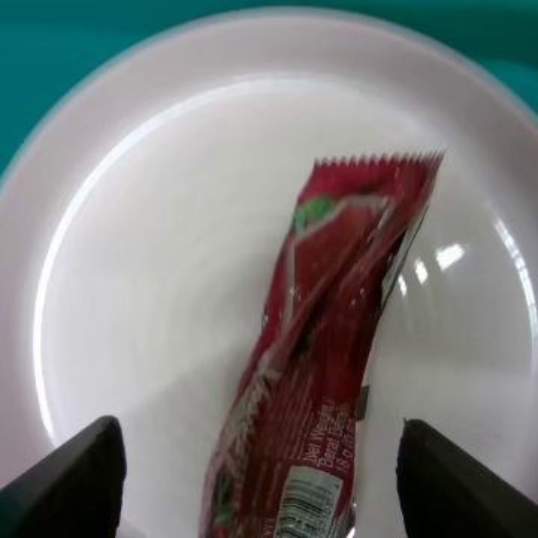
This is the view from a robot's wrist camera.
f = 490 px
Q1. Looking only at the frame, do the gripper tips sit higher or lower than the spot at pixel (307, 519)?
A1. higher

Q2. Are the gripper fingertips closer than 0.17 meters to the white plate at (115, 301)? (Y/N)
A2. Y

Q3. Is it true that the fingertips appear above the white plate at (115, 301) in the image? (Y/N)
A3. N

